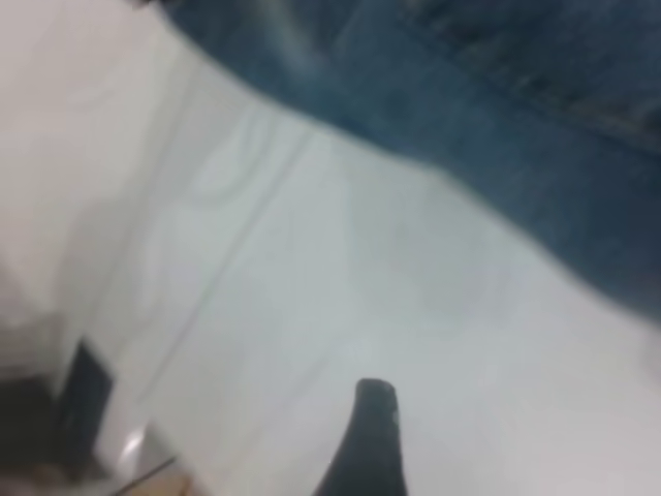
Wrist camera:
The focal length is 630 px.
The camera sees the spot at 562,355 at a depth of 9.2in.
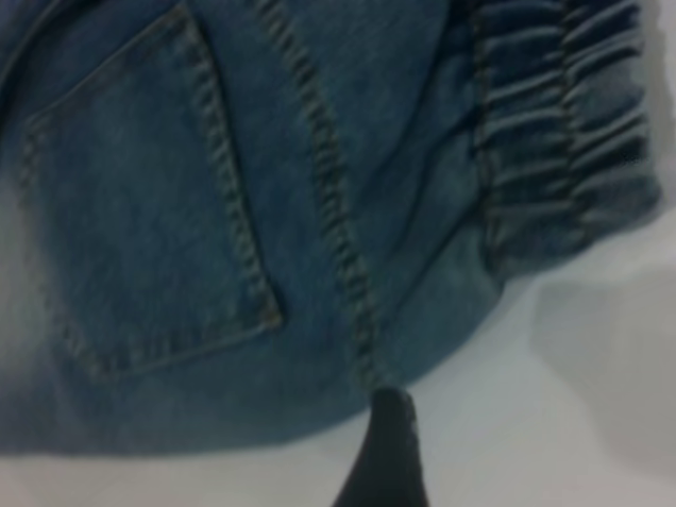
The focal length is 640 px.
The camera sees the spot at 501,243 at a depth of 7.0in.
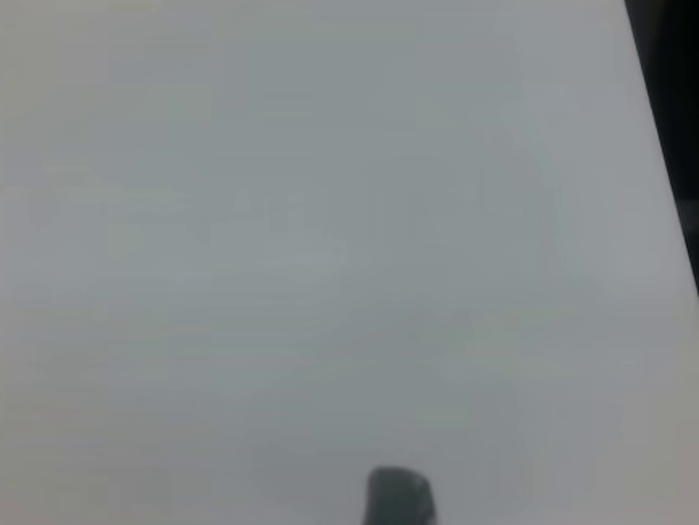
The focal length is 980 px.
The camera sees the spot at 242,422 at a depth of 16.9in.
